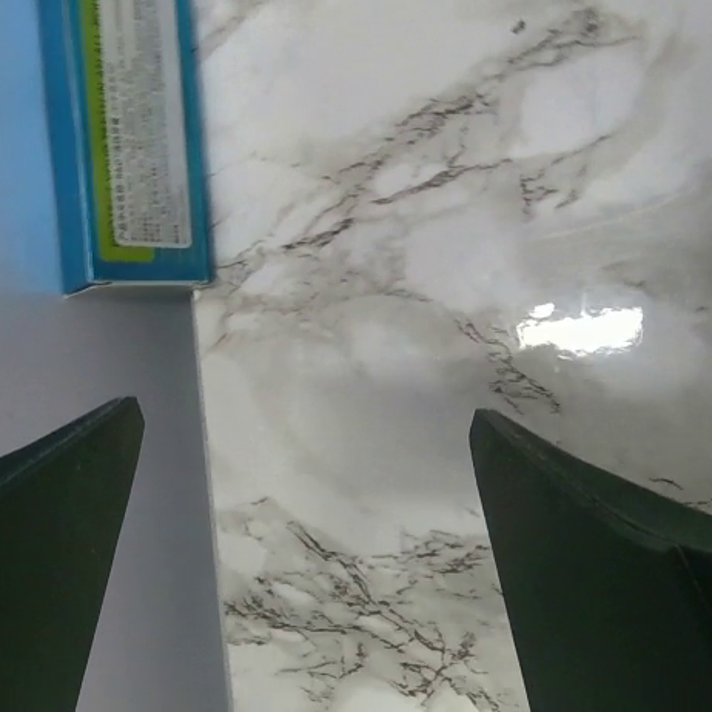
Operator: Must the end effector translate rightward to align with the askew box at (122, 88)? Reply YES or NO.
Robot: NO.
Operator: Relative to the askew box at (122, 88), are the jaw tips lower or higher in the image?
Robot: Lower.
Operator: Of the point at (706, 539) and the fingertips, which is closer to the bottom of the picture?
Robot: The point at (706, 539).
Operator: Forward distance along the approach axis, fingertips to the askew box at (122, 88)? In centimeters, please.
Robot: Approx. 14.0cm.
